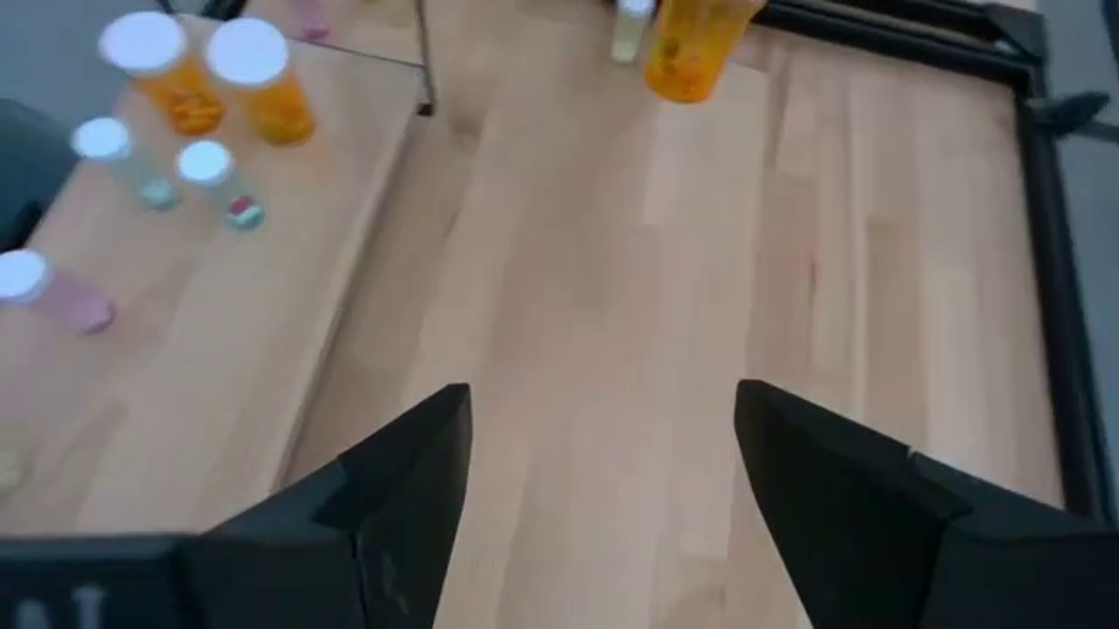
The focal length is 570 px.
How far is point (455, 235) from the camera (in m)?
0.435
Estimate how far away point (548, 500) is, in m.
0.372
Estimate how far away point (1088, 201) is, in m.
0.487
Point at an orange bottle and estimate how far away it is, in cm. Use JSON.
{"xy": [142, 42], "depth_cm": 33.4}
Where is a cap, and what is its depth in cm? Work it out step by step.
Position in the image: (247, 49)
Edges: (207, 53), (289, 53)
Size in the image = 289 − 207 = 82 px
True size ≈ 4.7 cm
Depth = focal length × true size ÷ size in the image = 570 × 4.7 ÷ 82 = 32.7 cm
